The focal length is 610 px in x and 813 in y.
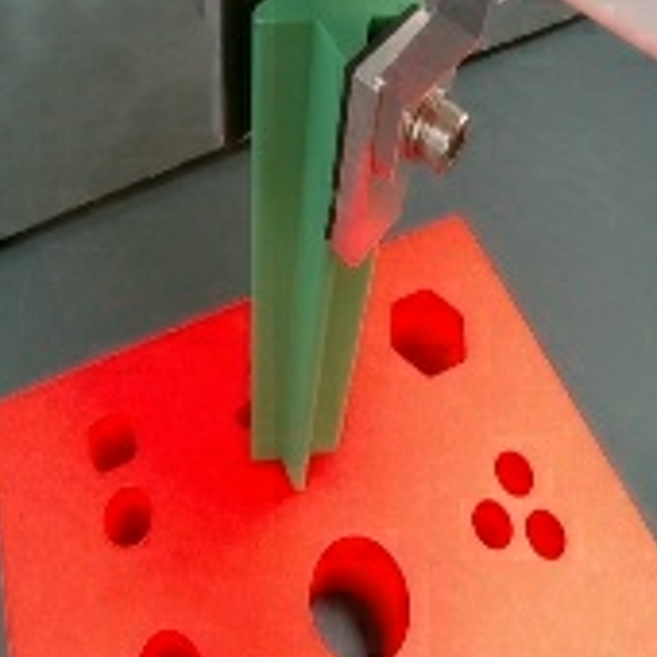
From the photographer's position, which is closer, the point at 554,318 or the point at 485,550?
the point at 485,550

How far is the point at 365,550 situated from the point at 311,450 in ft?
0.120

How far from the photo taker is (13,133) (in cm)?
31.8

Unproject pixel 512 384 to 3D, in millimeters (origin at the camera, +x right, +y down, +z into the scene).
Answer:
(77, 18, 268)

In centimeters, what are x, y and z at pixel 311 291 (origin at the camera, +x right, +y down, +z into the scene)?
(-0.5, -0.7, 16.0)

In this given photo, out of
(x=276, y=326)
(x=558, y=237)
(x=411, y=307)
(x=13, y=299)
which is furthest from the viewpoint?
(x=558, y=237)

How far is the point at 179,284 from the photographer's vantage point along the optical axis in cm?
33.2

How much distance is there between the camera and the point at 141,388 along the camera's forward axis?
24.7cm

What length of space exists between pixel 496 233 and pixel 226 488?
21.9 cm

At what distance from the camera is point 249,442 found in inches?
9.54

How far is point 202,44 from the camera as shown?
356mm

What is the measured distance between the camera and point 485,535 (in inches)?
9.88

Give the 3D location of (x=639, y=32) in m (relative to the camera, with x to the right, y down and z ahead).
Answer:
(0.035, -0.025, 0.070)

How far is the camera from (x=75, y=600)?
208 millimetres

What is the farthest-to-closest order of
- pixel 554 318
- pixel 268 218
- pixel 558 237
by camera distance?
pixel 558 237 > pixel 554 318 > pixel 268 218

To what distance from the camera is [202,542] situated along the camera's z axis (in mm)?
223

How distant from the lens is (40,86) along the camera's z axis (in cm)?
32.0

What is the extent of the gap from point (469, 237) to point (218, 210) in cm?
14.8

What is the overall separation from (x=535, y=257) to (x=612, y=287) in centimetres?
4.4

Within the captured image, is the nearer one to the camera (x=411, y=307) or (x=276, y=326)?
(x=276, y=326)

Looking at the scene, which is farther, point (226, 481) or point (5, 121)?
point (5, 121)

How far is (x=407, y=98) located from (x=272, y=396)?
11.1cm
